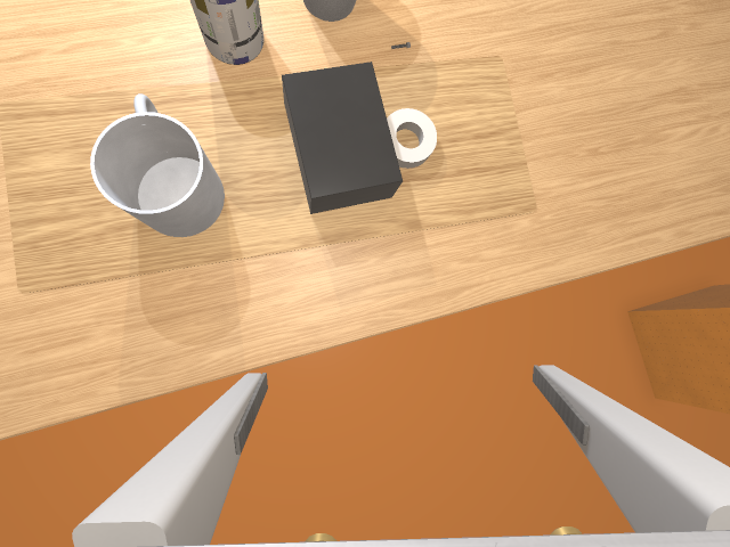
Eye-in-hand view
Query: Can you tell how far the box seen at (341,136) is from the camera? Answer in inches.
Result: 16.6
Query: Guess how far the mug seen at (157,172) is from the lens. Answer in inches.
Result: 17.5
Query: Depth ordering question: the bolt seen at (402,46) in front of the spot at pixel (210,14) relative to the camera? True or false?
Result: False
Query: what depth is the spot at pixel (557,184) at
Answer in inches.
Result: 20.3
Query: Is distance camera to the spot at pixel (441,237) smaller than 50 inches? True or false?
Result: True
